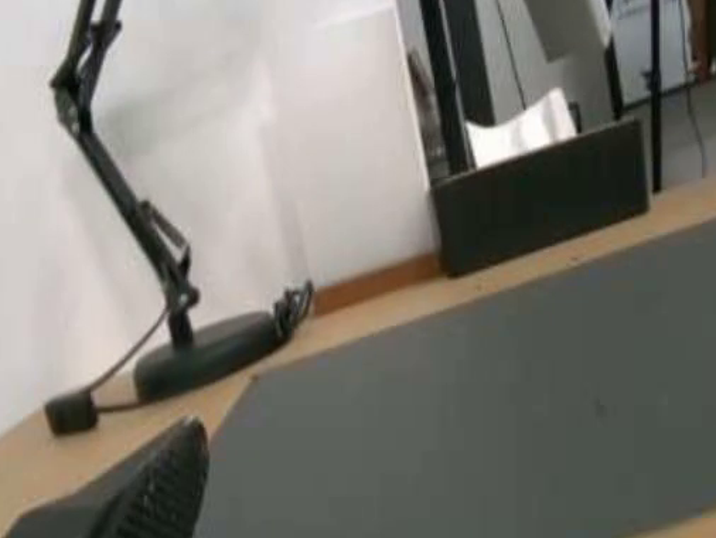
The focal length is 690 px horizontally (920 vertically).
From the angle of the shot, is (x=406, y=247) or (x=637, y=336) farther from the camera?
(x=406, y=247)

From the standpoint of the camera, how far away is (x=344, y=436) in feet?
1.402

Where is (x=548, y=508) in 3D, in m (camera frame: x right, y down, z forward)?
(0.081, 0.076, 0.281)

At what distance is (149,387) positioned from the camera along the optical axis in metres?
0.673

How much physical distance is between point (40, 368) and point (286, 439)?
0.640 metres

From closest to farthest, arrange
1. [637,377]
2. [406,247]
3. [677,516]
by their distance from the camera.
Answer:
[677,516]
[637,377]
[406,247]

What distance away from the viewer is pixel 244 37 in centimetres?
84.2

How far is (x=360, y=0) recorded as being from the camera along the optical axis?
0.828 metres

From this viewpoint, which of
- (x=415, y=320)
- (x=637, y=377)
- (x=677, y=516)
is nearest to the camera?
(x=677, y=516)

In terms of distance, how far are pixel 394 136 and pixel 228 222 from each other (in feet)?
0.706

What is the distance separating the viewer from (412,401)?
1.466ft

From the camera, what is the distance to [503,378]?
425 millimetres

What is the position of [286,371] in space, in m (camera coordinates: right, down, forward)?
(-0.059, 0.069, 0.615)

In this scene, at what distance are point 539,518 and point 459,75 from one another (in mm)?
694

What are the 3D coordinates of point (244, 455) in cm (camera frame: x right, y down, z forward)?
(-7.1, 9.1, 45.0)

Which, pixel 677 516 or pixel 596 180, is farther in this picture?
pixel 596 180

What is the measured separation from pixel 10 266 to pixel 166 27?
0.328 m

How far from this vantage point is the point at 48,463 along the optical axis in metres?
0.604

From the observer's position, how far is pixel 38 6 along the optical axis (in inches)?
35.57

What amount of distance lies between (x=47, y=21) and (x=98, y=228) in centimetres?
19.4

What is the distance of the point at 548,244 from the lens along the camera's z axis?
2.458 feet

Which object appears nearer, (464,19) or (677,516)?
(677,516)

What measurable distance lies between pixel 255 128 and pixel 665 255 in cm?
49.3
